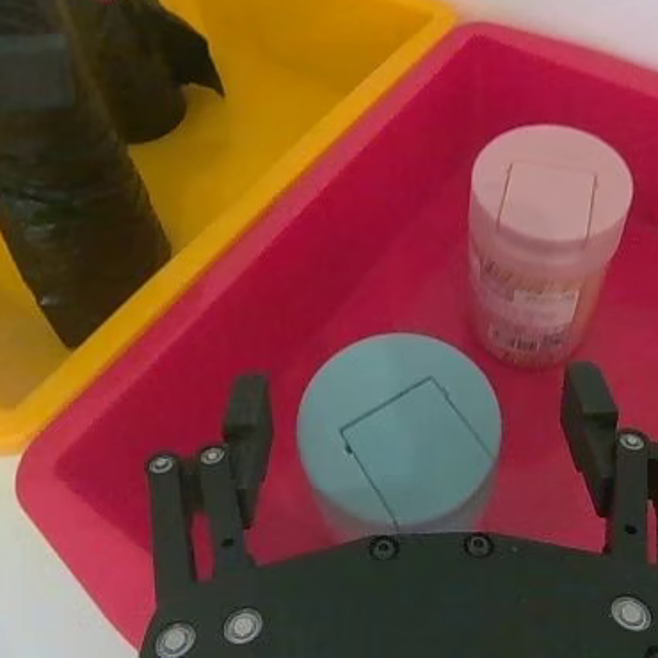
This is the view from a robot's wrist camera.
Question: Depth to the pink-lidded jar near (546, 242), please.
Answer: 20.5 cm

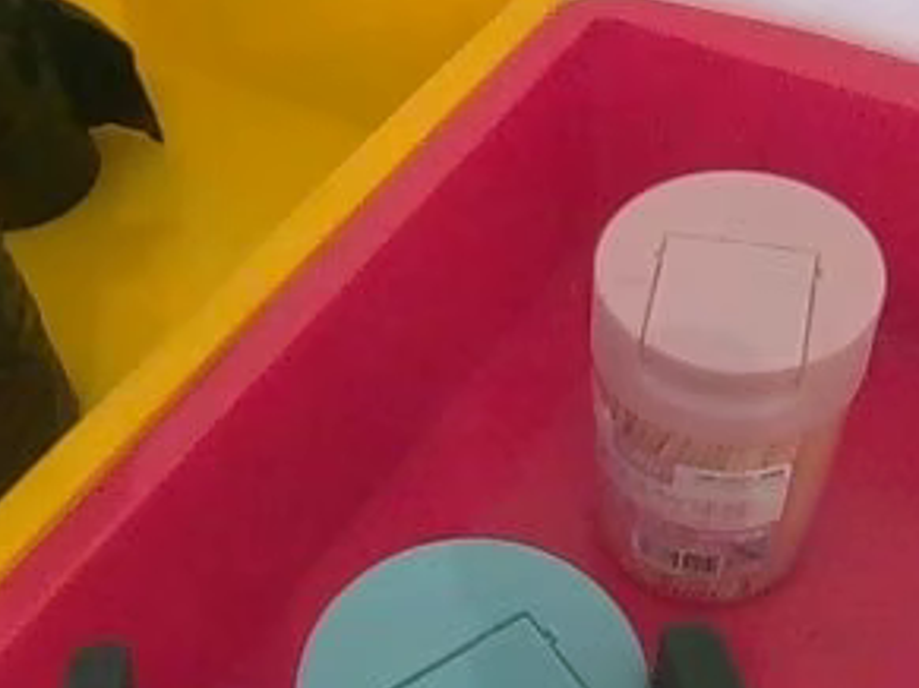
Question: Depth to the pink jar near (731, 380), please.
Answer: 20.5 cm

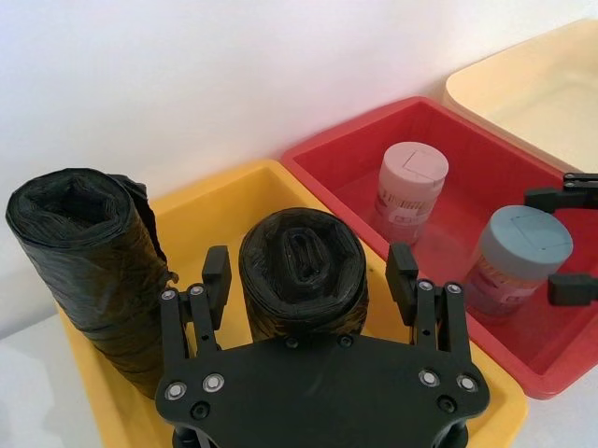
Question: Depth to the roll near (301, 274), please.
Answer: 11.8 cm

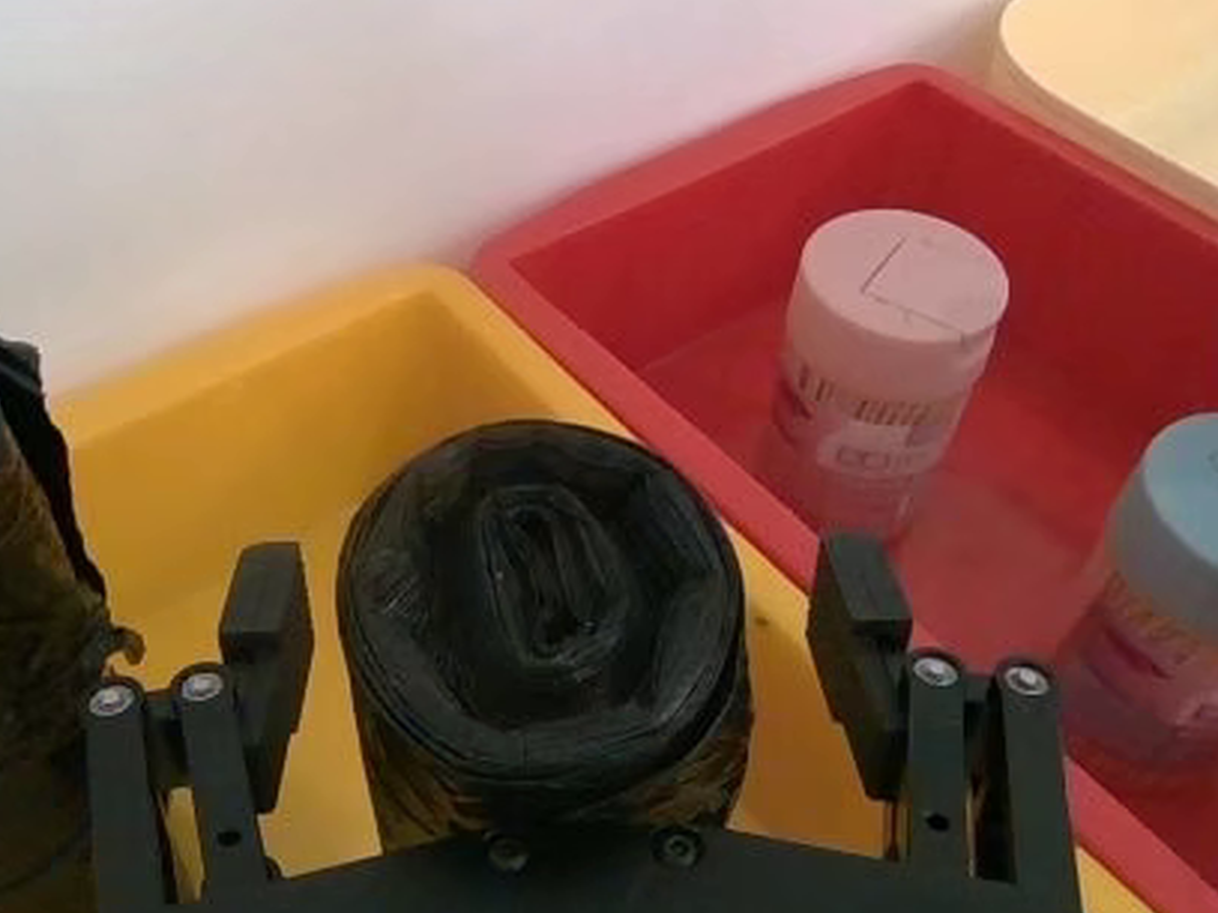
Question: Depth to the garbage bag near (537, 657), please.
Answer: 11.7 cm

